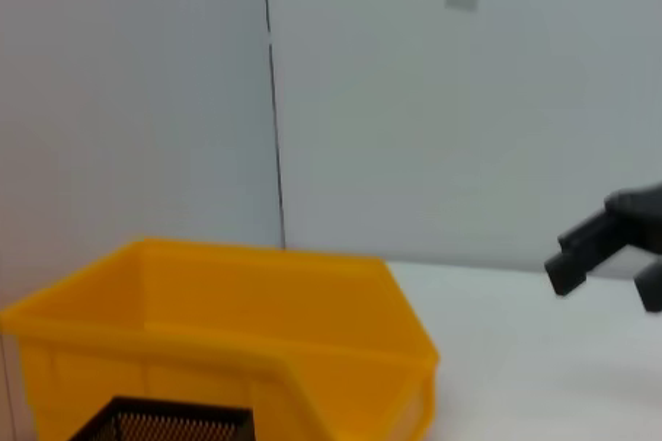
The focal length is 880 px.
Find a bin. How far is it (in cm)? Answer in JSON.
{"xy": [230, 329], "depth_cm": 59.3}
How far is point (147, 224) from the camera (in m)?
0.713
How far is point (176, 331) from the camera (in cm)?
61.0
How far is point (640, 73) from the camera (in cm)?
79.0
